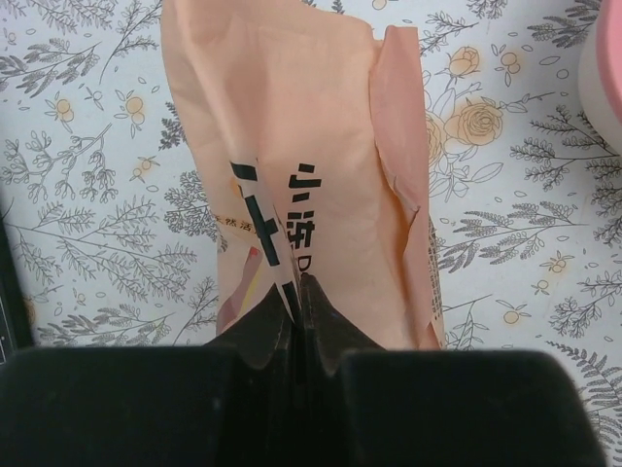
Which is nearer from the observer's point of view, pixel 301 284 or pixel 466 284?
pixel 301 284

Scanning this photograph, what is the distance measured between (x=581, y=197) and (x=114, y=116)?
314 mm

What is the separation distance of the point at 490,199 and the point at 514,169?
0.02m

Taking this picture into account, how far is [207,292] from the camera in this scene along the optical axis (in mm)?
269

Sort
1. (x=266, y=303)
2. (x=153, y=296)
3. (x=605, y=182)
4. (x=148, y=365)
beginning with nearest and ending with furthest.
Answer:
(x=148, y=365) < (x=266, y=303) < (x=605, y=182) < (x=153, y=296)

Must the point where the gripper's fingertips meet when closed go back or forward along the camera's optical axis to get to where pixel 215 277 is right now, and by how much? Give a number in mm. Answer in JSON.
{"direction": "forward", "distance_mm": 117}

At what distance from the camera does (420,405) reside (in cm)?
3.0

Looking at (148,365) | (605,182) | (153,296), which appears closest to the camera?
(148,365)

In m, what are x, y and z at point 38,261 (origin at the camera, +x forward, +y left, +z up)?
(0.289, 0.203, -0.019)

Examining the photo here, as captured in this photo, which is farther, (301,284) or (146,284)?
(146,284)

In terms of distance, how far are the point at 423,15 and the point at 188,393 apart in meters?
0.27

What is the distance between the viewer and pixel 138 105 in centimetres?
27.0

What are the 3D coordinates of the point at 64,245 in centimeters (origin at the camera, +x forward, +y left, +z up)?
(28.5, 18.0, -0.6)

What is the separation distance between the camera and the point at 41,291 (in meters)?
0.29

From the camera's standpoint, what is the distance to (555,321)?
0.23 m

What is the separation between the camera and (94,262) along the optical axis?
11.09 inches

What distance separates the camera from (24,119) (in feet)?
0.94

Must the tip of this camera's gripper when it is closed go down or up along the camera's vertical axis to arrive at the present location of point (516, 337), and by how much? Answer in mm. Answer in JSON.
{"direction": "down", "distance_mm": 45}

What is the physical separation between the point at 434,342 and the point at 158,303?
0.19m

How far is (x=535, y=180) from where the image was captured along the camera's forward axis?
0.23 meters

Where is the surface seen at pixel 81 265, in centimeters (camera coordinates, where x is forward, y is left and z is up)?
(28.4, 16.7, -2.1)

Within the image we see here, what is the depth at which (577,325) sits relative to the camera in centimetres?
23.2

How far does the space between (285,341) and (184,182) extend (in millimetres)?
210

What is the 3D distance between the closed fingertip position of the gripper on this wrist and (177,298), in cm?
15.4

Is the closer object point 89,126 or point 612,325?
point 612,325

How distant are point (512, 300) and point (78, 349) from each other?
25.5 centimetres

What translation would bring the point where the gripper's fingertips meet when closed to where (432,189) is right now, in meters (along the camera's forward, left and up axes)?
(0.092, -0.083, 0.048)
